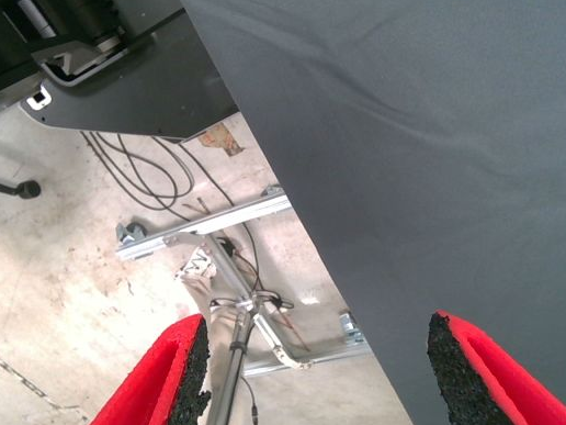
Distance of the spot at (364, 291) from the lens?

0.335 m.

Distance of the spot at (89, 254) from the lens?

1.651 m.

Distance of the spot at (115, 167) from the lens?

1.406 m.

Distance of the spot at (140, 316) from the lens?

1.820 m.

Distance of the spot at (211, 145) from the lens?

1.316 m.

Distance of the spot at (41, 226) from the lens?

1.605 m.

